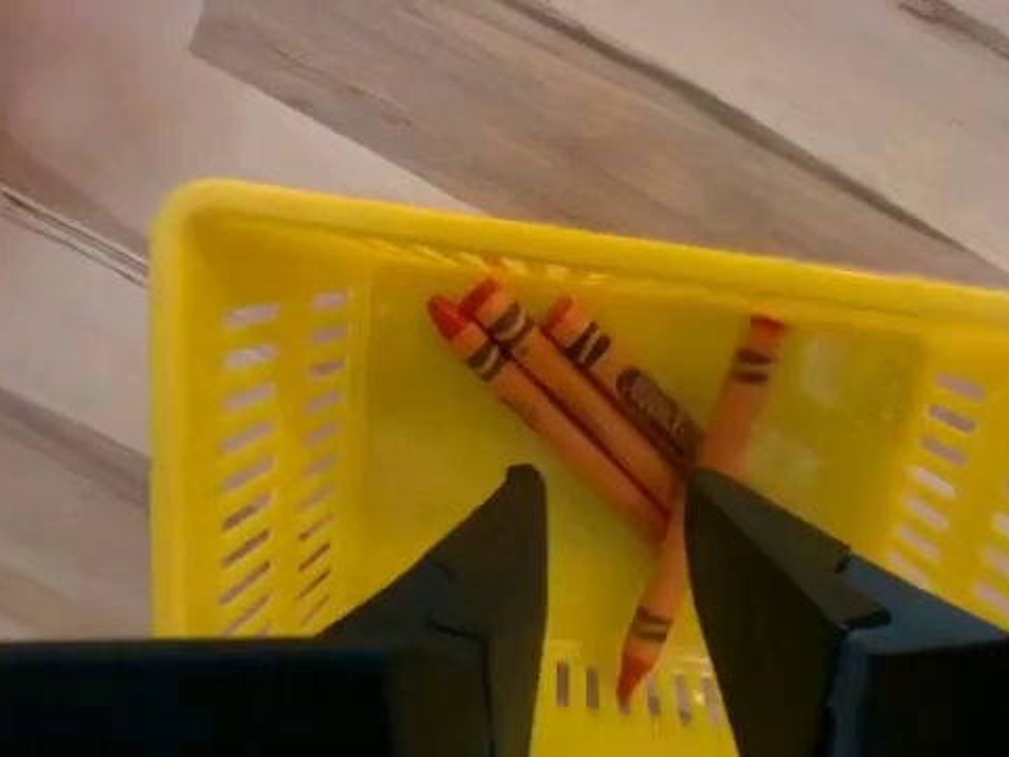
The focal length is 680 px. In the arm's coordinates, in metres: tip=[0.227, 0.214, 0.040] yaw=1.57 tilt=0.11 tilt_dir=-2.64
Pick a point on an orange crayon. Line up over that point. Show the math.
Orange crayon: pixel (593, 350)
Spot straight below the gripper: (620, 416)
Error right in the image ≈ -0.006 m
Error up in the image ≈ 0.014 m
Image right, in the arm's axes = (cos(yaw), sin(yaw)) = (cos(1.57), sin(1.57)) = (0.001, 1.000)
Image up, in the arm's axes = (-sin(yaw), cos(yaw)) = (-1.000, 0.001)
Move = error right × image right + error up × image up = -0.006 × (0.001, 1.000) + 0.014 × (-1.000, 0.001) = (-0.014, -0.006) m
Goal = tip + move = (0.227, 0.214) + (-0.014, -0.006) = (0.213, 0.208) m
Length of the move = √((-0.014)² + (-0.006)²) = 0.015 m
Lined up before moving (within 0.02 m)? 0.015 < 0.02, so yes
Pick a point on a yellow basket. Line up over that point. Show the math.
Yellow basket: pixel (991, 419)
Spot straight below the gripper: (620, 416)
Error right in the image ≈ 0.072 m
Error up in the image ≈ 0.004 m
Image right, in the arm's axes = (cos(yaw), sin(yaw)) = (cos(1.57), sin(1.57)) = (0.001, 1.000)
Image up, in the arm's axes = (-sin(yaw), cos(yaw)) = (-1.000, 0.001)
Move = error right × image right + error up × image up = 0.072 × (0.001, 1.000) + 0.004 × (-1.000, 0.001) = (-0.004, 0.072) m
Goal = tip + move = (0.227, 0.214) + (-0.004, 0.072) = (0.223, 0.286) m
Length of the move = √((-0.004)² + 0.072²) = 0.072 m
Lined up before moving (within 0.02 m)? 0.072 ≥ 0.02, so no
